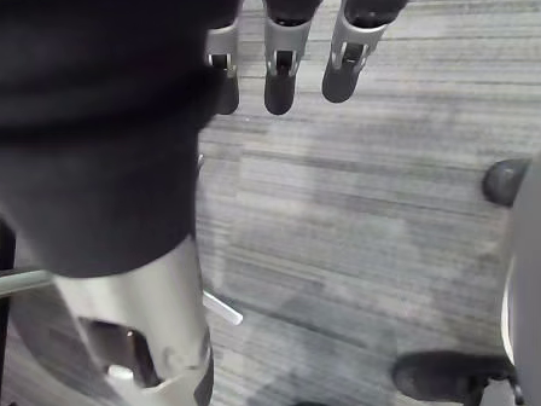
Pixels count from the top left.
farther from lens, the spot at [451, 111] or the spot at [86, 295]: The spot at [451, 111]
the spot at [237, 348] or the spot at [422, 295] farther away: The spot at [237, 348]
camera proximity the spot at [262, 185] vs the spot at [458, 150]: The spot at [458, 150]
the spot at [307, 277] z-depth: 60.3cm
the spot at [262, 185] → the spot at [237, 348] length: 29.2cm
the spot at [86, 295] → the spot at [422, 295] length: 55.1cm
